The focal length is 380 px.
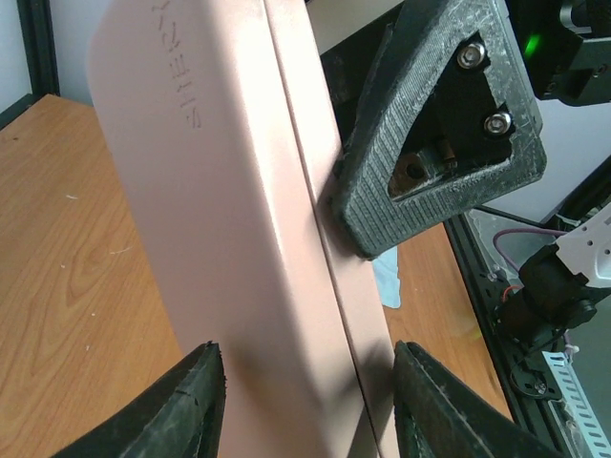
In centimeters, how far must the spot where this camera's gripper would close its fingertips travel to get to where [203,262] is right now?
3.8

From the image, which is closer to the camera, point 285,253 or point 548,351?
point 285,253

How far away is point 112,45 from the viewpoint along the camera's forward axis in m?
0.099

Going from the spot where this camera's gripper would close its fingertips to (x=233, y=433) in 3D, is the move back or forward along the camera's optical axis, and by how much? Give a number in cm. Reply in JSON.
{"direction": "forward", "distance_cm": 2.1}

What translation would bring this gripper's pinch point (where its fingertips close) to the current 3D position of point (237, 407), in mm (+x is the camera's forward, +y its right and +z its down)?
(15, -21, 18)

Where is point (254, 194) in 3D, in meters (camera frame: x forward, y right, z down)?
(0.077, -0.010, -0.007)

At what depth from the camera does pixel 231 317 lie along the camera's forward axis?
0.097 meters

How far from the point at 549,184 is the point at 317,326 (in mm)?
814

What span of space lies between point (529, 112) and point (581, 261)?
411 millimetres

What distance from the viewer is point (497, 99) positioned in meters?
0.102

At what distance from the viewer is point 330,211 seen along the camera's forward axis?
85 mm

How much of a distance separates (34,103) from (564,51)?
69.0cm

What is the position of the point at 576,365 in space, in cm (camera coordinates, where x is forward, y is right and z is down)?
(53.4, 39.6, 19.6)

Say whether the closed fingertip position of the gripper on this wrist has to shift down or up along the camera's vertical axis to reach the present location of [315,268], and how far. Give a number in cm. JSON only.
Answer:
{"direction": "up", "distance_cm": 2.6}

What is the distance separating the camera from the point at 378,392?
9.3 cm

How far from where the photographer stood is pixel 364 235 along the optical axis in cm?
8.2

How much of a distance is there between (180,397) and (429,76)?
8.9cm

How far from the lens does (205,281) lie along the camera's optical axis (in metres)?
0.102

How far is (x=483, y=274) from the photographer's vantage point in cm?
61.2

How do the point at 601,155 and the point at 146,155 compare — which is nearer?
the point at 146,155

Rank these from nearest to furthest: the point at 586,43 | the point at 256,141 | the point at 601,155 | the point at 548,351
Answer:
the point at 256,141 → the point at 586,43 → the point at 548,351 → the point at 601,155

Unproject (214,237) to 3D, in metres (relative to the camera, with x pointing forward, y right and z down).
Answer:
(0.092, -0.022, 0.002)

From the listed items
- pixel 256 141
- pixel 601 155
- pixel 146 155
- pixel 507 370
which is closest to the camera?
pixel 256 141

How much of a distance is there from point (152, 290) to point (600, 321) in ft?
2.343

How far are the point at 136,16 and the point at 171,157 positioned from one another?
33mm

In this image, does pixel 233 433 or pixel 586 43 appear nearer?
pixel 233 433

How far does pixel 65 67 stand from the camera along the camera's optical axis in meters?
0.612
